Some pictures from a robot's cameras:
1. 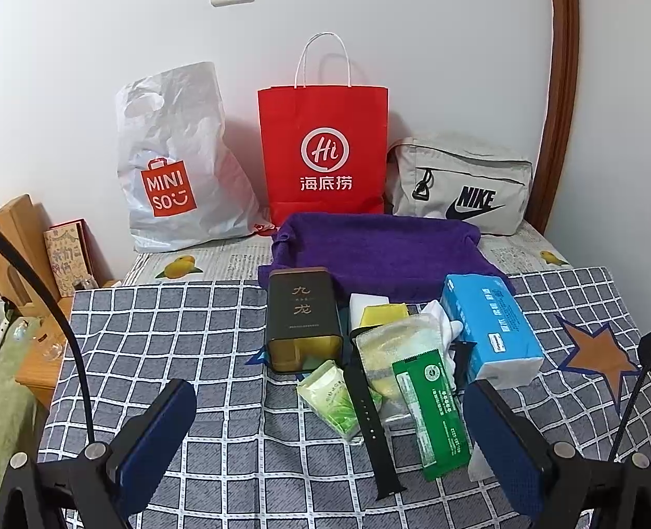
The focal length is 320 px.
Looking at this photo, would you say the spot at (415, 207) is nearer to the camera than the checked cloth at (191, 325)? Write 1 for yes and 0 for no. 0
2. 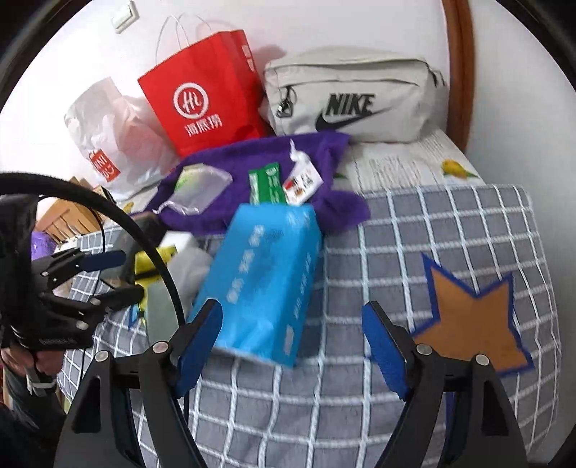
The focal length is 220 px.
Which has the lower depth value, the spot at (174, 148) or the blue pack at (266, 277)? the blue pack at (266, 277)
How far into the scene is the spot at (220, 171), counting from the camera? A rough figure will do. approx. 375 millimeters
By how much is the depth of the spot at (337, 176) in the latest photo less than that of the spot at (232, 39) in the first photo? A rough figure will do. 196 millimeters
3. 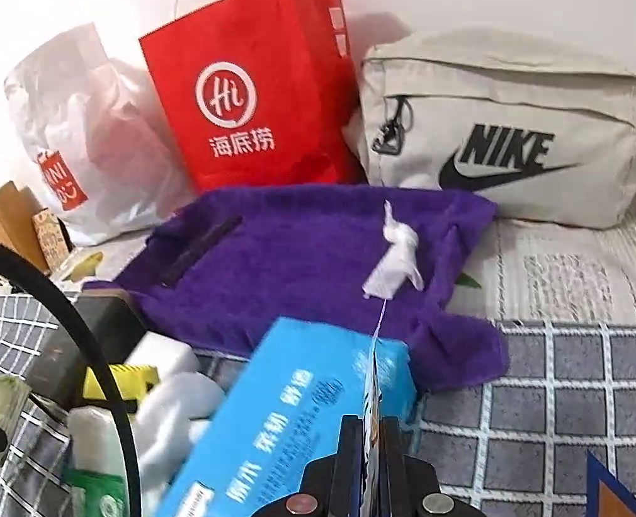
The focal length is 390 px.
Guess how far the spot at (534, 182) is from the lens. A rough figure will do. approx. 335 millimeters
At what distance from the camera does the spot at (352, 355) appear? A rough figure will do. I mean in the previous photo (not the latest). approx. 172 millimeters
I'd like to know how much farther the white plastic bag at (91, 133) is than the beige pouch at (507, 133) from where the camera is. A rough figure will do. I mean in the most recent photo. approx. 109 millimeters
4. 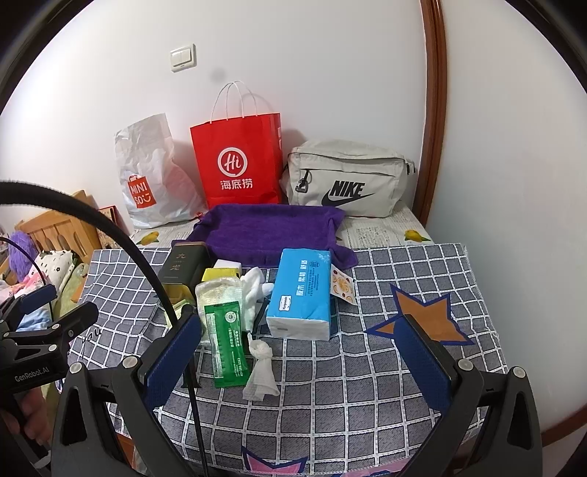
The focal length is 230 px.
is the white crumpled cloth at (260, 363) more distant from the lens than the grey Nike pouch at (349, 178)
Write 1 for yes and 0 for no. 0
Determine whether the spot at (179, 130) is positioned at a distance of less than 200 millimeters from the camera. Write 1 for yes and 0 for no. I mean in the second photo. 0
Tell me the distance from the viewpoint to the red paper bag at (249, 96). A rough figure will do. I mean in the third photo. approx. 417 millimeters
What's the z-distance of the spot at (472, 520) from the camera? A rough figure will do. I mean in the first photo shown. approx. 195 millimeters
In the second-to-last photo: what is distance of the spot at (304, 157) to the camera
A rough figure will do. approx. 442 millimeters
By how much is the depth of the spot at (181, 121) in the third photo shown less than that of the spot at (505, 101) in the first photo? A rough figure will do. 162 millimeters
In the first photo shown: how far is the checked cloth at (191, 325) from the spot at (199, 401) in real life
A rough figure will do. approx. 124 millimeters
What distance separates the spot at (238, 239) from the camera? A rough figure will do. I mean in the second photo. approx. 213 millimeters
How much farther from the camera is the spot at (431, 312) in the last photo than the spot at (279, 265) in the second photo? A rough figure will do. 158 millimeters
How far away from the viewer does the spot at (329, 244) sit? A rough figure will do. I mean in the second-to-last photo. approx. 391 millimeters
